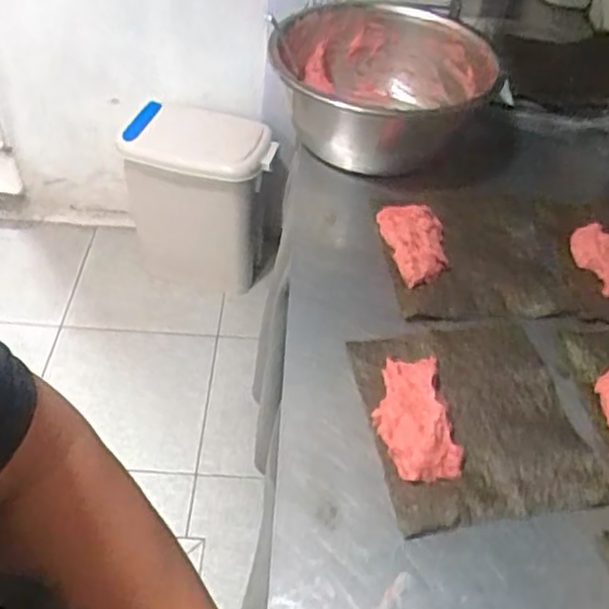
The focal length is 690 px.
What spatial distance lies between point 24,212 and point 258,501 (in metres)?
1.062

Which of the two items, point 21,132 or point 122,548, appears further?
point 21,132

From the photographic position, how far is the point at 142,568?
35.4 cm

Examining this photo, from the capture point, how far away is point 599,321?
2.341ft

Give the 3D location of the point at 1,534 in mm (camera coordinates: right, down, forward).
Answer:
(-141, 107, 322)

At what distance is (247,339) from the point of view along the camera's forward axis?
5.690 ft

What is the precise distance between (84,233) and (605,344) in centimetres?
152.1

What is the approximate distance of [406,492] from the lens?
1.878 ft

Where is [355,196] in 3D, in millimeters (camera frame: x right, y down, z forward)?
(62, -133, 853)

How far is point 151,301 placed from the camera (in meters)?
1.825

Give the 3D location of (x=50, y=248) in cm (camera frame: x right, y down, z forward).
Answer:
(-68.8, -15.3, 187.3)

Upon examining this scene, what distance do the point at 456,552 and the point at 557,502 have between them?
0.098 meters

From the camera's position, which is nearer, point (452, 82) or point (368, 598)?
point (368, 598)

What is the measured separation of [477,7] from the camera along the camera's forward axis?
1.489 metres

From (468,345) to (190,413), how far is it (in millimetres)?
956

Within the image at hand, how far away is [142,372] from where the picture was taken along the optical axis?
1.587 metres

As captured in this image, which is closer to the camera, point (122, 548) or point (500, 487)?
point (122, 548)

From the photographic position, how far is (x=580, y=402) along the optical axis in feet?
2.122

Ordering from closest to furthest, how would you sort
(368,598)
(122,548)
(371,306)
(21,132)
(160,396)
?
1. (122,548)
2. (368,598)
3. (371,306)
4. (160,396)
5. (21,132)

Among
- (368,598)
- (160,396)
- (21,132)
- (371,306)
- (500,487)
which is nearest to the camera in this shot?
(368,598)

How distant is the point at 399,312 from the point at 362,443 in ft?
0.538

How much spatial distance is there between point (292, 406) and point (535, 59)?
0.798 m

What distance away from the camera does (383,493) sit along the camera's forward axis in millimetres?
570
